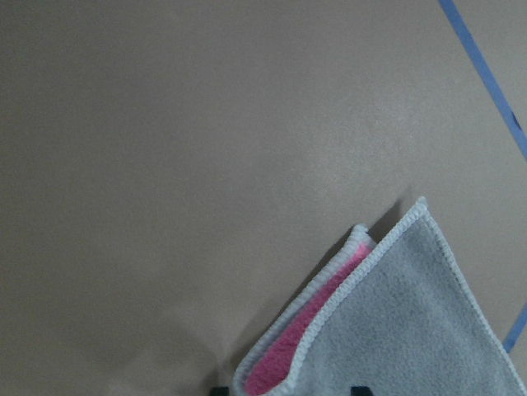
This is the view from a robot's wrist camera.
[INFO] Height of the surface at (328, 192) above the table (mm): 0
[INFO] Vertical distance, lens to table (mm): 155
